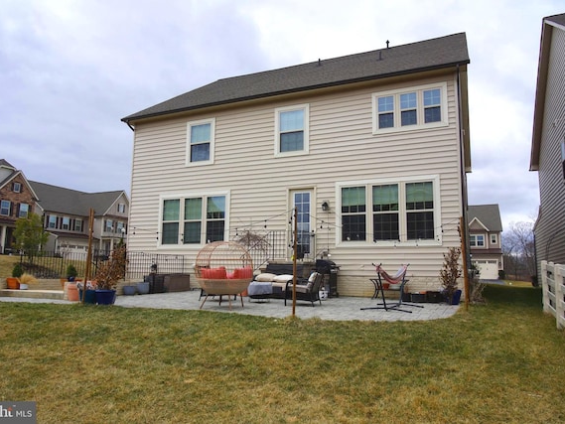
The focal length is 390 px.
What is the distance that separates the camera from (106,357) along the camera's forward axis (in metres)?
4.36

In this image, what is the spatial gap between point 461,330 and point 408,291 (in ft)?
14.1

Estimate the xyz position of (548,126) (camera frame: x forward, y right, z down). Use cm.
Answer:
(1527, 1036, -333)

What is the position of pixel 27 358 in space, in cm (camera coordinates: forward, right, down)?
(435, -280, 161)

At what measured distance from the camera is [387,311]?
287 inches

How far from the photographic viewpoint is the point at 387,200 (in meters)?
10.3

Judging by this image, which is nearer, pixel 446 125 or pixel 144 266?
pixel 446 125

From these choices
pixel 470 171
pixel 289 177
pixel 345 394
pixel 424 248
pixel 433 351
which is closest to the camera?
pixel 345 394

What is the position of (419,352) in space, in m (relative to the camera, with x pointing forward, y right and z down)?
(4.40, 1.53, 1.57)

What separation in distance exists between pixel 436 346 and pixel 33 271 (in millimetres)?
21806

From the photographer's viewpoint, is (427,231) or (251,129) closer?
(427,231)

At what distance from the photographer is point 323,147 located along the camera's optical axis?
11274 mm

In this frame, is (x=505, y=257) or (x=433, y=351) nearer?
(x=433, y=351)

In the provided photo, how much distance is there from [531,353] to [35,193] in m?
41.0

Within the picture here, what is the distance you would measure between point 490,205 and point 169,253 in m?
40.7

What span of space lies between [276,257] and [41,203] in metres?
33.9

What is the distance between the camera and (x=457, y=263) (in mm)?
9084

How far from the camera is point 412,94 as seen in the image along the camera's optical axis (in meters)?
10.4

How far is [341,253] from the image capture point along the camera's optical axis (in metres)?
10.6

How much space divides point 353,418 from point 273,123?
10084 mm

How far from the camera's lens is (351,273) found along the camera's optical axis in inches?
409

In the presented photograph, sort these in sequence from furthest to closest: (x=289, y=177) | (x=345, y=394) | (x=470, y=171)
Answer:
(x=470, y=171)
(x=289, y=177)
(x=345, y=394)

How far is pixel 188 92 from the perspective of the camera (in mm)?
14936
